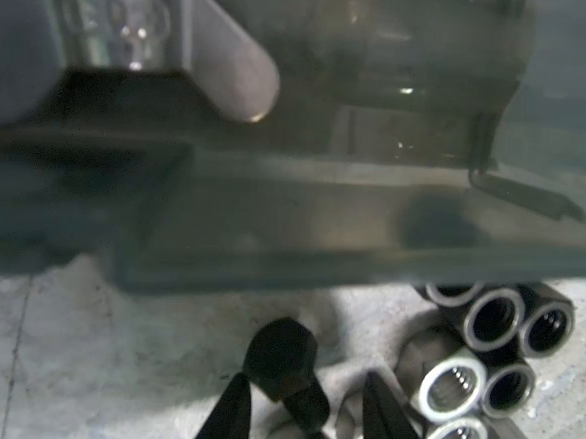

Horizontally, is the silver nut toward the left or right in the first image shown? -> Right
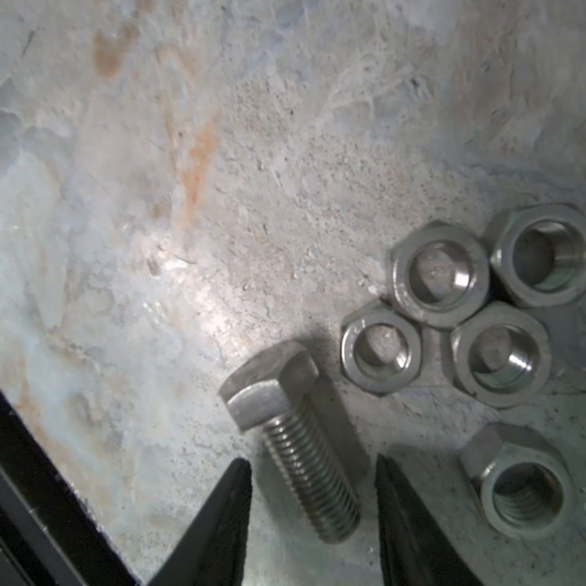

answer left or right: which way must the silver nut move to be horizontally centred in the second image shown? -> Left
